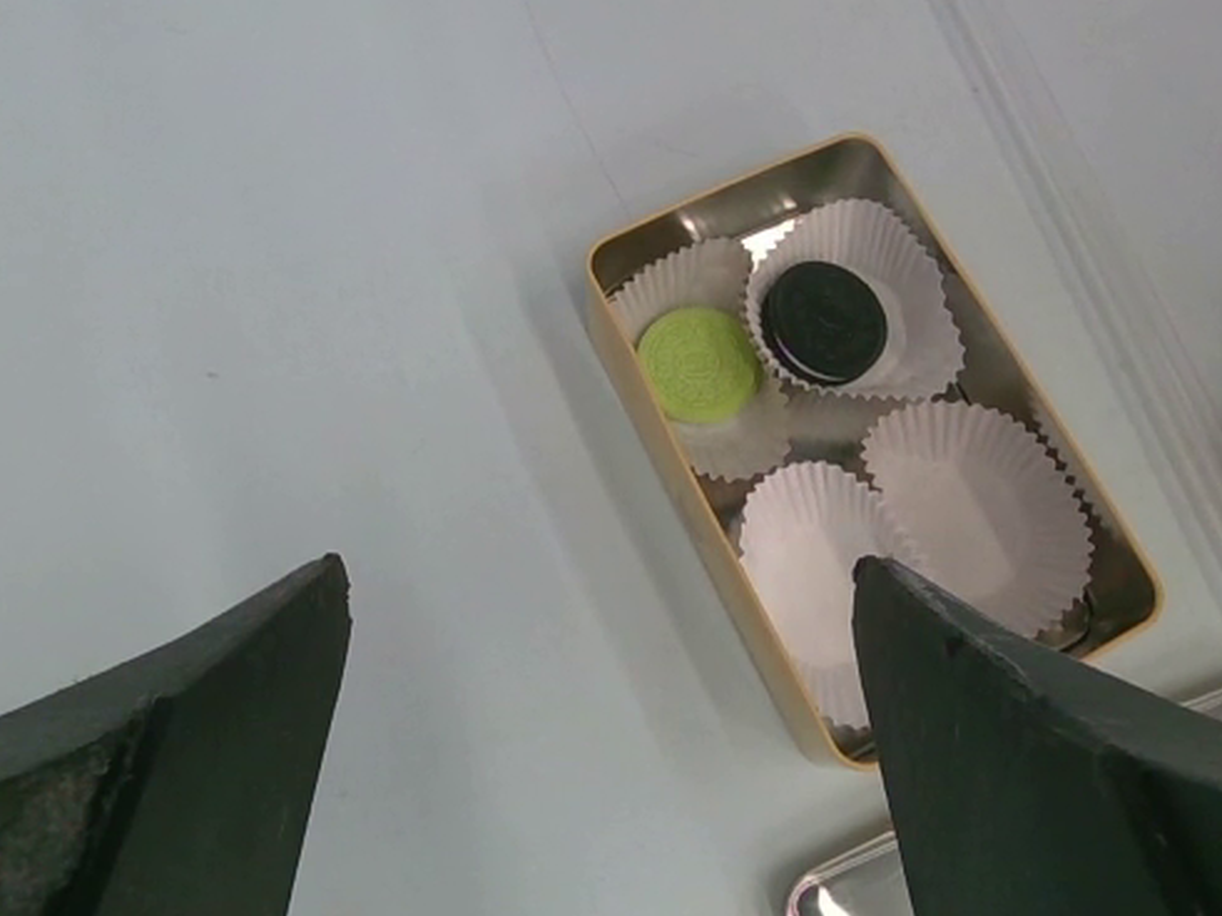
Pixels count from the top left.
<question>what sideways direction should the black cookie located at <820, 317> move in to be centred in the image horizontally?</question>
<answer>left</answer>
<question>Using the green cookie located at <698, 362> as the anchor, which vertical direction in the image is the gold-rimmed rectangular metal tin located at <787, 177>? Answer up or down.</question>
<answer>up</answer>
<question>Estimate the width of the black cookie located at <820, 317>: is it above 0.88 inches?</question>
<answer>Yes</answer>
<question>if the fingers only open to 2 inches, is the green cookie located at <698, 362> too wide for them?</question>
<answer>No</answer>
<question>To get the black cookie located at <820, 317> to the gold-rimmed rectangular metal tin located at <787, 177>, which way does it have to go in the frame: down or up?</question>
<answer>up</answer>
